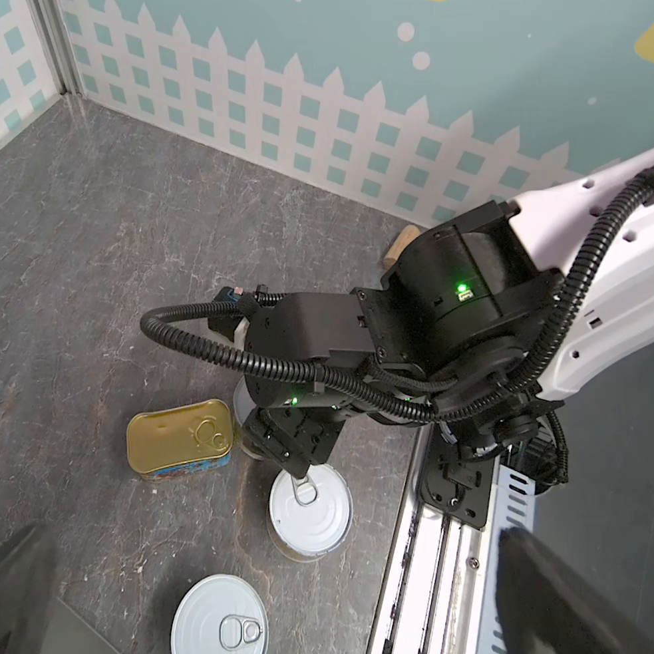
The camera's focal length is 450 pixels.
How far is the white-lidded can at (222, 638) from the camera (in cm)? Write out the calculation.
True span ~ 7.4 cm
Endpoints: (171, 638), (267, 638)
Span in pixels = 267 - 171 = 96 px
Depth = focal length * true span / span in pixels = 450 * 7.4 / 96 = 34.7 cm
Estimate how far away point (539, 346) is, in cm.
22.3
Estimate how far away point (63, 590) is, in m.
0.403
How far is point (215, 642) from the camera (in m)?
0.343
